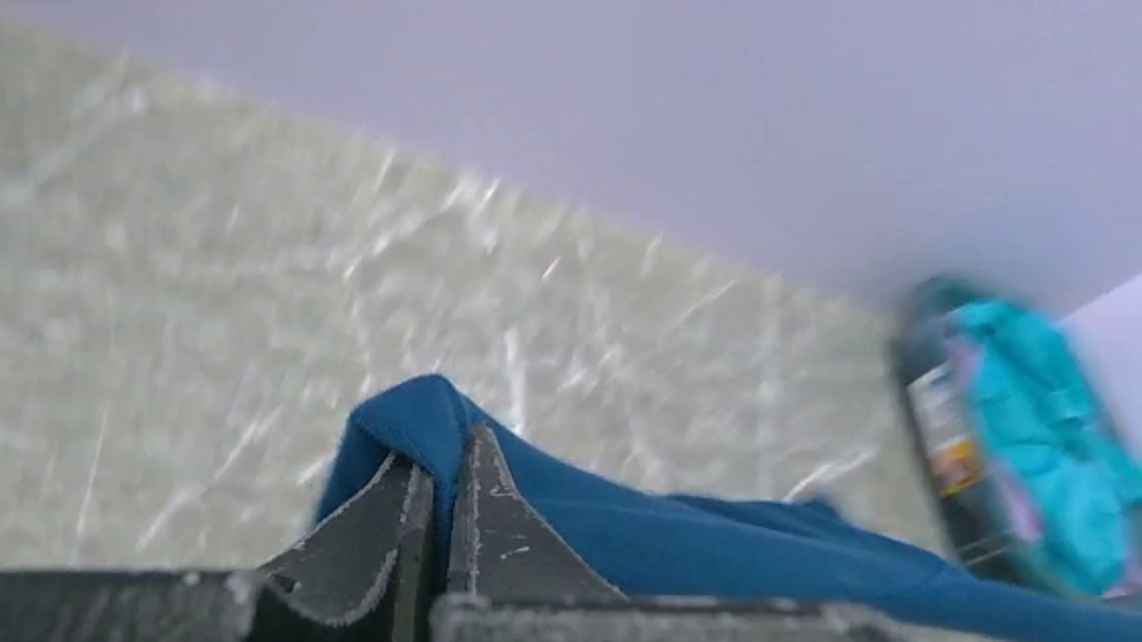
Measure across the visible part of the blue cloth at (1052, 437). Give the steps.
True size ~ 29.0 cm
Endpoints: (990, 300), (1118, 583)
Size in the image = sqrt((1118 - 990)**2 + (583 - 300)**2) = 311 px
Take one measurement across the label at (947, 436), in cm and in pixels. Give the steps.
True size ~ 12.3 cm
Endpoints: (926, 373), (965, 489)
Size in the image = sqrt((965 - 926)**2 + (489 - 373)**2) = 122 px
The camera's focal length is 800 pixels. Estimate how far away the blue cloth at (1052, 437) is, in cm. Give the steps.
Distance from the camera = focal length * true size / size in the image = 800 * 29.0 / 311 = 74.6 cm
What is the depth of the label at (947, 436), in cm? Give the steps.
Distance from the camera = focal length * true size / size in the image = 800 * 12.3 / 122 = 80.7 cm
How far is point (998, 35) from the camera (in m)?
0.622
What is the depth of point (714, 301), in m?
0.797
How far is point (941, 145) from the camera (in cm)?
71.2
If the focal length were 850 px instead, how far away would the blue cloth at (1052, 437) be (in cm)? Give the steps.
Distance from the camera = focal length * true size / size in the image = 850 * 29.0 / 311 = 79.3 cm
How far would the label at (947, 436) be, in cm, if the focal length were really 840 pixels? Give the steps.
Distance from the camera = focal length * true size / size in the image = 840 * 12.3 / 122 = 84.7 cm
